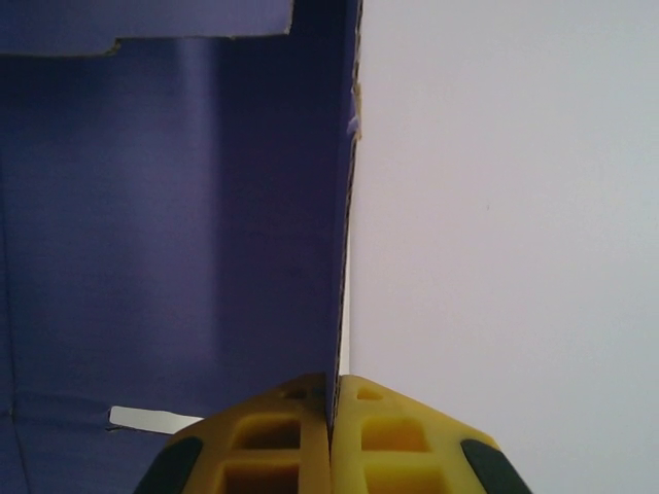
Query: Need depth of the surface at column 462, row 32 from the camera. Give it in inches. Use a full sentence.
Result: The distance from the camera to the surface at column 462, row 32 is 17.9 inches.
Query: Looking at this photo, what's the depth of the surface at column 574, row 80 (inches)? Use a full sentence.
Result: In this image, the depth of the surface at column 574, row 80 is roughly 17.2 inches.
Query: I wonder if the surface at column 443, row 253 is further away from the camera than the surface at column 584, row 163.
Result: Yes
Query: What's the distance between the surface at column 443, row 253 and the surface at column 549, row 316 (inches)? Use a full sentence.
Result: Between the surface at column 443, row 253 and the surface at column 549, row 316, the distance is 6.1 inches.
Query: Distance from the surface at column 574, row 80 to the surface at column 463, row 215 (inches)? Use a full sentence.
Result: In the real scene, the surface at column 463, row 215 and the surface at column 574, row 80 are separated by 7.4 inches, point to point.
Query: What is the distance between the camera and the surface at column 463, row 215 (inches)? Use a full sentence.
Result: The camera depth at the surface at column 463, row 215 is 20.0 inches.
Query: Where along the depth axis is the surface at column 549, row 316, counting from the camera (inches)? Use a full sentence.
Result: The distance between the lens and the surface at column 549, row 316 is 20.1 inches.
